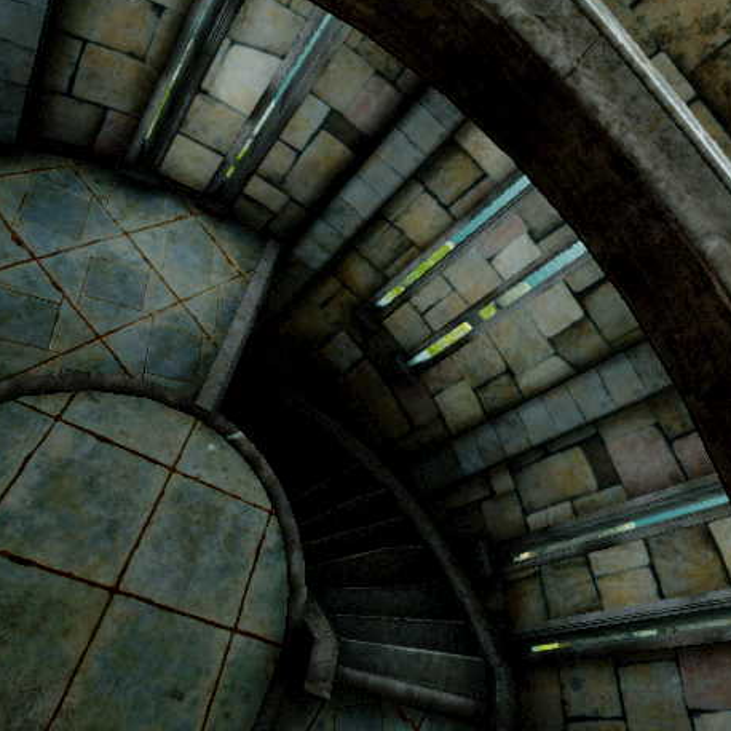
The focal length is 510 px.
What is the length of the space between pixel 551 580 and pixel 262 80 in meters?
6.13

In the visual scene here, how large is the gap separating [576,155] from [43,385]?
172 inches

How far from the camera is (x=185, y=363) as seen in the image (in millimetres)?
5303

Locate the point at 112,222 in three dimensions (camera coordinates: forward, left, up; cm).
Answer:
(551, 269, 155)

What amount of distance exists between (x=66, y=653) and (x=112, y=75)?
15.9ft

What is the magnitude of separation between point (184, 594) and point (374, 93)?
16.2 feet

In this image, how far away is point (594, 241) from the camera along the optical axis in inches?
98.5

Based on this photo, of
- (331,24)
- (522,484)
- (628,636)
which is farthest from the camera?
(628,636)

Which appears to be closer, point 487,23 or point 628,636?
point 487,23

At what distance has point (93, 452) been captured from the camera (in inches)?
175

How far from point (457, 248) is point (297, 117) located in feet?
7.60

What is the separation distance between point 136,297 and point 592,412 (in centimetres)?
492

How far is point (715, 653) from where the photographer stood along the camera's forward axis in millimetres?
4265

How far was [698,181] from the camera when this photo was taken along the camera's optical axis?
2.19 meters

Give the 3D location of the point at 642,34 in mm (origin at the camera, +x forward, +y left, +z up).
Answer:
(4067, -2410, 2884)

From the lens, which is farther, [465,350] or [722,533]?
[465,350]

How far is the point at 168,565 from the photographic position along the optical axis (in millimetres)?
4421

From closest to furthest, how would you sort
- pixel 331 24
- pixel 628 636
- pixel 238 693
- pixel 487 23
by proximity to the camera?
pixel 487 23 < pixel 238 693 < pixel 331 24 < pixel 628 636

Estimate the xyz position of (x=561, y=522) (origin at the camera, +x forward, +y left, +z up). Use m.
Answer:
(5.72, -2.19, -1.71)

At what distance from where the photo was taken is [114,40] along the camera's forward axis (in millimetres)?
4510

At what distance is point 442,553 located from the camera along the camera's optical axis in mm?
6812

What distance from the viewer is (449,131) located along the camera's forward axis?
5050mm

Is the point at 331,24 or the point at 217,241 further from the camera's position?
the point at 217,241
